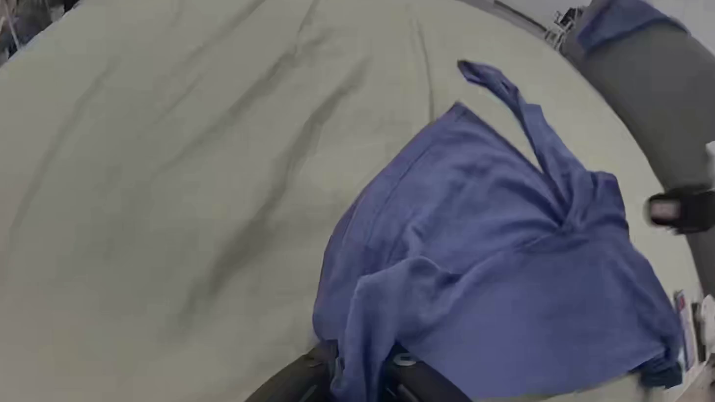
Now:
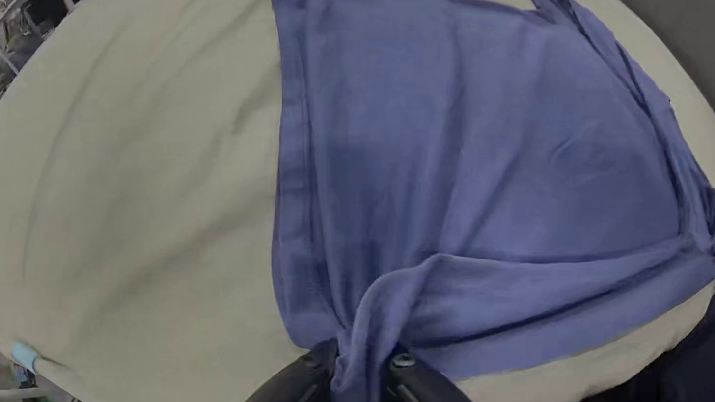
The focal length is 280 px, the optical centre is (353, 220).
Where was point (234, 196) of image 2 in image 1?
[211, 373]
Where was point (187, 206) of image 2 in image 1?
[163, 369]
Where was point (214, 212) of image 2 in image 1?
[192, 385]
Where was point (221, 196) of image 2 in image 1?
[197, 370]
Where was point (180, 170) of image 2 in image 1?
[155, 326]
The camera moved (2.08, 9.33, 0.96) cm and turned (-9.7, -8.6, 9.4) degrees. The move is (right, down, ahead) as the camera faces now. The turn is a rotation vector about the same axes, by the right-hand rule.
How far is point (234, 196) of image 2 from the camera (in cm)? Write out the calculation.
Same point in image 1: (211, 373)
Lens distortion: too large to triangulate
Depth ~ 15.6 cm
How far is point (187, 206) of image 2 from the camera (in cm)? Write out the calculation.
Same point in image 1: (163, 369)
Lens distortion: too large to triangulate
Depth ~ 15.4 cm
